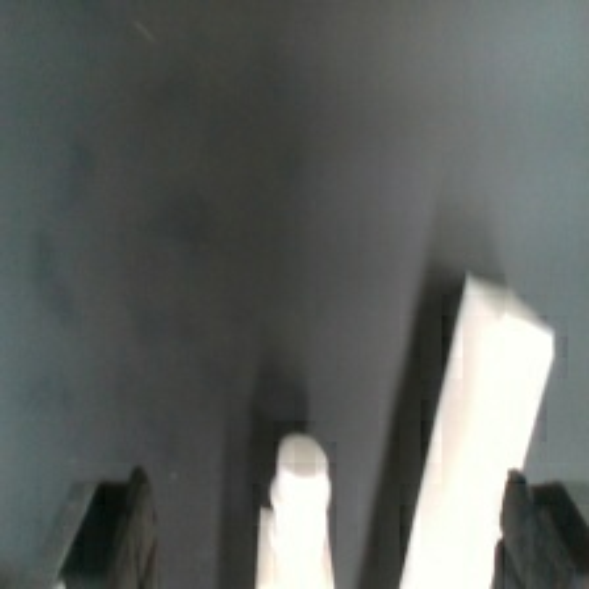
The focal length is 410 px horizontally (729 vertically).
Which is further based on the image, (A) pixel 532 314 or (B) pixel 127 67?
(A) pixel 532 314

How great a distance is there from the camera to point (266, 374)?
0.179 m

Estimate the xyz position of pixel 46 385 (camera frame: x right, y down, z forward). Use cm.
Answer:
(-10.5, 2.2, 17.4)

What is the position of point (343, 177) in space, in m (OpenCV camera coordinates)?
(0.018, -0.025, 0.167)

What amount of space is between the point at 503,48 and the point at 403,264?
6.0cm

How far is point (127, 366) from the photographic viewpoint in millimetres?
174

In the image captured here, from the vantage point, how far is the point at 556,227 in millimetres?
176

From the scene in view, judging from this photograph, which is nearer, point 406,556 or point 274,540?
point 274,540

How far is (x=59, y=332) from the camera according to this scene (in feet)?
0.559

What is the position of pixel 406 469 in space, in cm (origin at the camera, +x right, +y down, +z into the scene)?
(4.9, 4.6, 19.1)

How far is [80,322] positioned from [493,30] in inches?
6.94

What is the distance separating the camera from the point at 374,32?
159mm

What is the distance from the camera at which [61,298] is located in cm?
16.8

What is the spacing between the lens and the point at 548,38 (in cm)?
16.3

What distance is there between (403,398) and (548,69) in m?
0.094

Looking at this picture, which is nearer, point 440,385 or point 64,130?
point 64,130

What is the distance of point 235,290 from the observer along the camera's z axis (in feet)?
0.564

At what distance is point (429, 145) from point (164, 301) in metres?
0.113

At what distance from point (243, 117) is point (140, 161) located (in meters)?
0.041

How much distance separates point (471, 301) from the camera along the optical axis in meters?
0.170
